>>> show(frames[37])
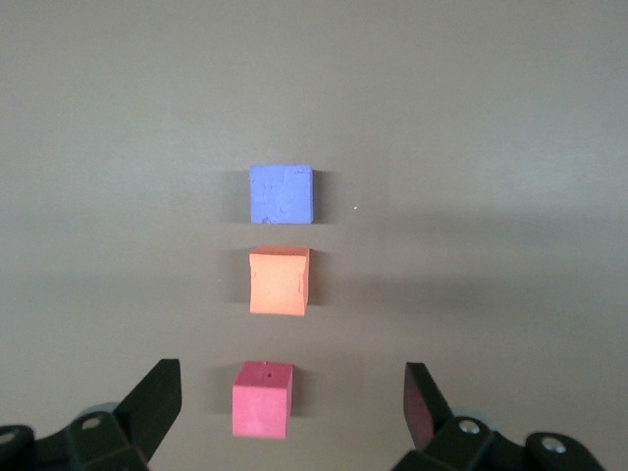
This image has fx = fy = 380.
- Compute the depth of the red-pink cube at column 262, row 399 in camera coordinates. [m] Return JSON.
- {"value_m": 0.416}
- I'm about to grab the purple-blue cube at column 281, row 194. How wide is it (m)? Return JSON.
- {"value_m": 0.063}
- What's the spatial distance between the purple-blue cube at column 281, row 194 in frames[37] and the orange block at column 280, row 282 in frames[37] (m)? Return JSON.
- {"value_m": 0.091}
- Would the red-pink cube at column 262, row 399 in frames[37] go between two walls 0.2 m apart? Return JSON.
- {"value": true}
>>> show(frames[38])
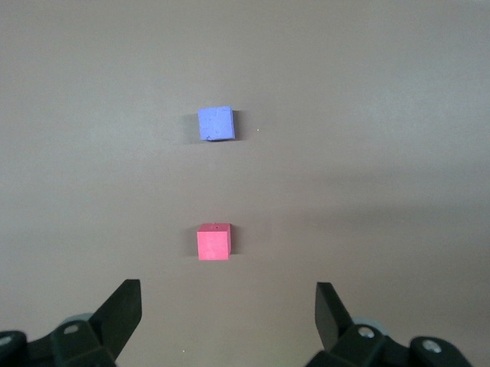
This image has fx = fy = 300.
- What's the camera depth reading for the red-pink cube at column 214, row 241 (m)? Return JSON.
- {"value_m": 0.591}
